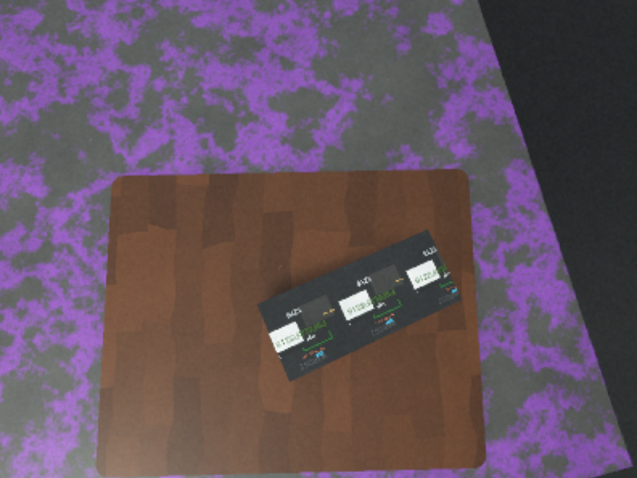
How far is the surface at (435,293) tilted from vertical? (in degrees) around 81 deg
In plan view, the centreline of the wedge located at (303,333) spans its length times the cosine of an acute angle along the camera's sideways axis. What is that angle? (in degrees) around 24 deg
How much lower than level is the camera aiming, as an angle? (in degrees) around 82 deg
